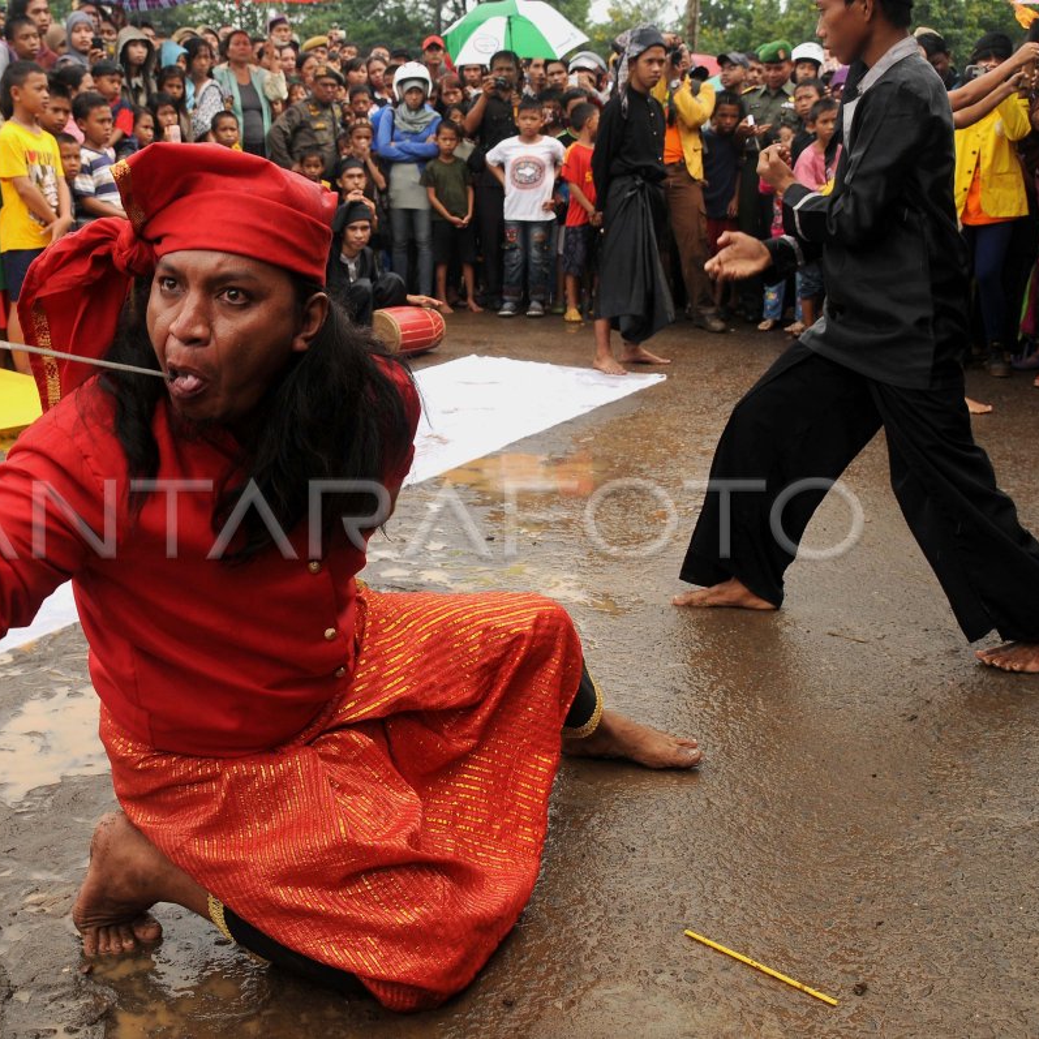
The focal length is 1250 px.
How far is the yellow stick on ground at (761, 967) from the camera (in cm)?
226.4
